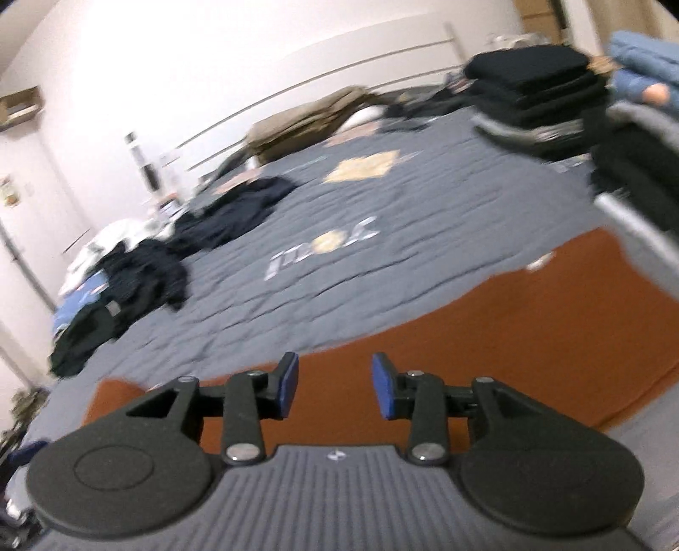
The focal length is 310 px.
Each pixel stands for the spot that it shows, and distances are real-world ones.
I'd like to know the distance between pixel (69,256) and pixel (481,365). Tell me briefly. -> Somewhere around 2.54 meters.
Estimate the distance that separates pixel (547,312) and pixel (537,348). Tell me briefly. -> About 0.04 meters, straight-line.
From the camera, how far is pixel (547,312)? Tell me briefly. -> Estimated at 0.25 meters.
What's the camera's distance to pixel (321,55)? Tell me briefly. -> Depth: 1.32 meters.
